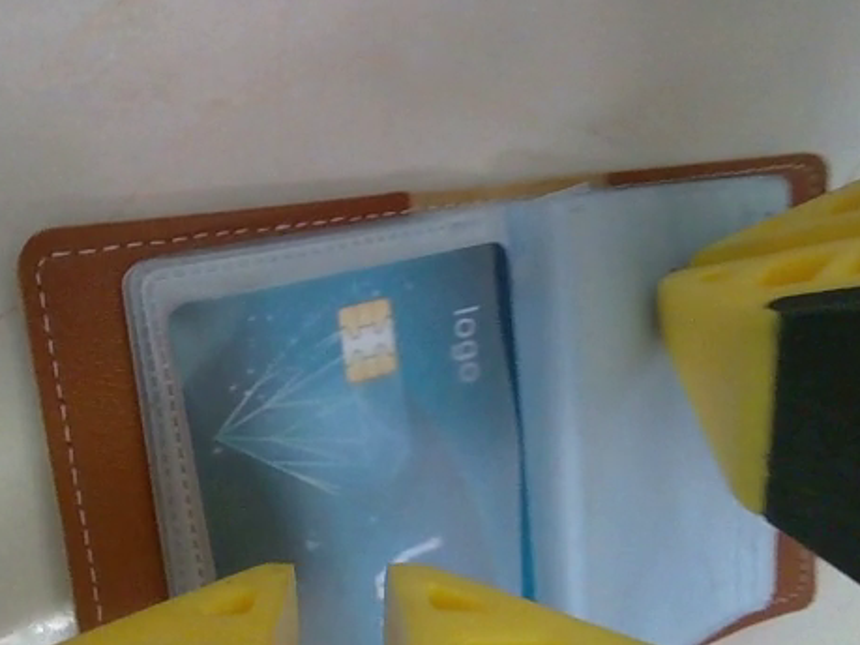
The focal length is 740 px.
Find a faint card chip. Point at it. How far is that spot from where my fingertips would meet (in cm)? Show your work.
Where the fingertips would meet: pixel (341, 599), depth ≈ 9.4 cm
Faint card chip: pixel (368, 325), depth ≈ 10.5 cm
Ahead = object depth − fingertip depth = 10.5 − 9.4 = 1.1 cm
Right of the fingertips ≈ 0.4 cm
Down from the fingertips ≈ -3.5 cm
Distance = √(ahead² + right² + down²) = √(1.1² + 0.4² + (-3.5)²) = 3.7 cm
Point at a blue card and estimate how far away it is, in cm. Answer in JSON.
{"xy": [351, 396], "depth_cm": 10.5}
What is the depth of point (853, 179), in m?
0.17
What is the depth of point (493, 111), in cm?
12.2
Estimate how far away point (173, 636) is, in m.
0.07
